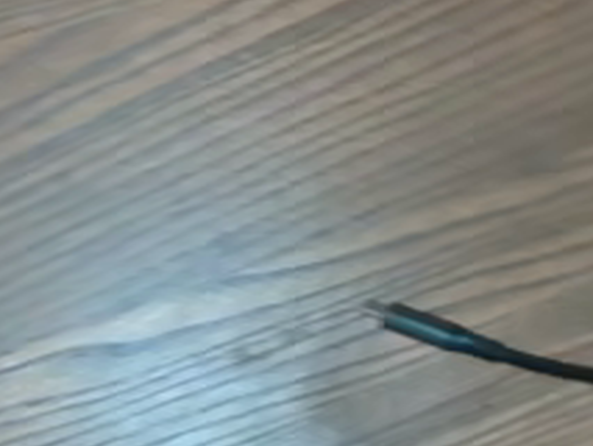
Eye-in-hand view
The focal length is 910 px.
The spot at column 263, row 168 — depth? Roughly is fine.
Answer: 36 cm, roughly.
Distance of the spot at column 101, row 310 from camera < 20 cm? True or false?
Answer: false
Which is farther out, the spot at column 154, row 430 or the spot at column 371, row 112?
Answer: It would be the spot at column 371, row 112.
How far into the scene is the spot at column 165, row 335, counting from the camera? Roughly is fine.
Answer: 32 cm.
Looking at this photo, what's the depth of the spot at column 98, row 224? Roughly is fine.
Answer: I'd say 33 cm.
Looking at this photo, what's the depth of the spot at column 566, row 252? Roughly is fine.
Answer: Close to 37 cm.
